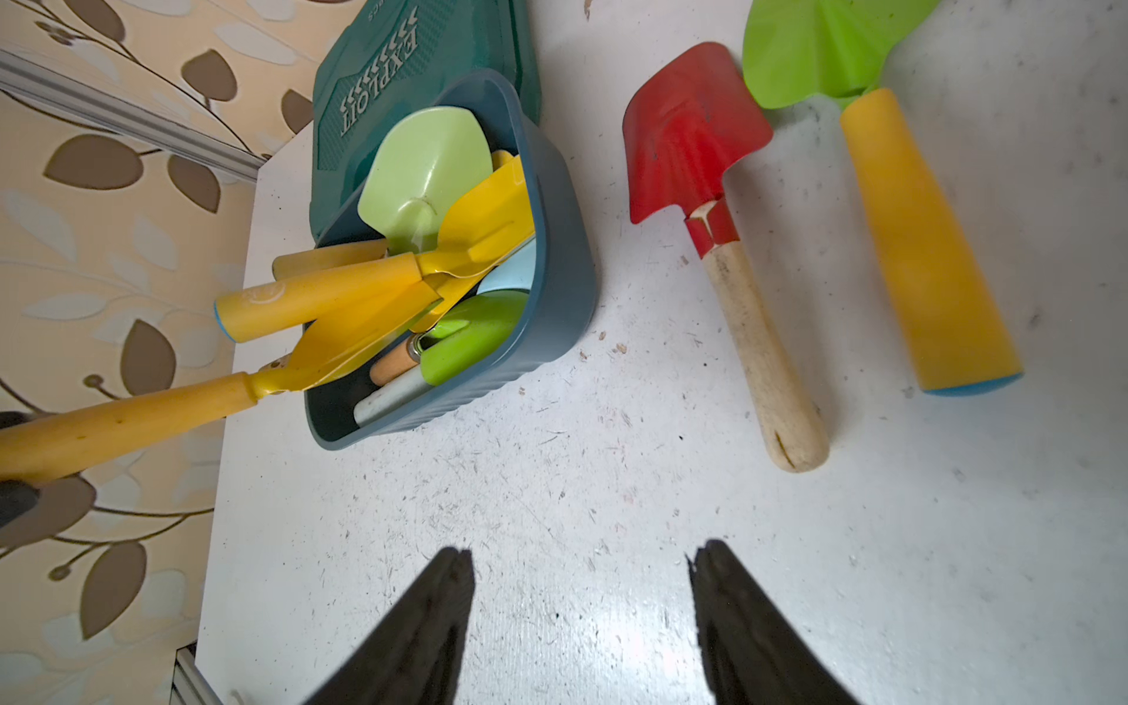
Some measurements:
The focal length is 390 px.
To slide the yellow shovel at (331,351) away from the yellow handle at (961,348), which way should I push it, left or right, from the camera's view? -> left
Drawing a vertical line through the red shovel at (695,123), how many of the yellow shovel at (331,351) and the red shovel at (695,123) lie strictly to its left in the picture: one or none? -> one
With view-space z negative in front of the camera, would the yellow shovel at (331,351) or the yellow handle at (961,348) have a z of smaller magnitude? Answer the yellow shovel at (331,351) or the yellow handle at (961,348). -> the yellow handle
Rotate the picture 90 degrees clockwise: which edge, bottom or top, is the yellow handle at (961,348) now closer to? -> bottom
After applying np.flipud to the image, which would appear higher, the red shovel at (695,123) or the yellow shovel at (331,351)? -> the yellow shovel
